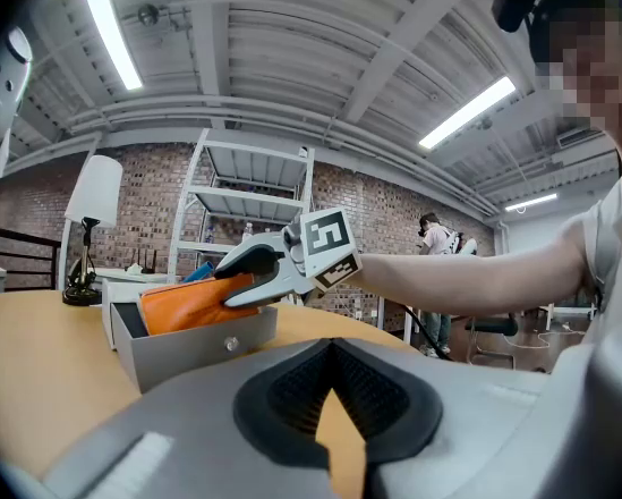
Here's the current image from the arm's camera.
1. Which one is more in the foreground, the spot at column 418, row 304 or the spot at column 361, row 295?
the spot at column 418, row 304
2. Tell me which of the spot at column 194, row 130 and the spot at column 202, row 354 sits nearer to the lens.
the spot at column 202, row 354
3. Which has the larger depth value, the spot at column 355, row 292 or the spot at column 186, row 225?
the spot at column 355, row 292
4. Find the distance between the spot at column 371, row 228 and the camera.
~7.6 feet
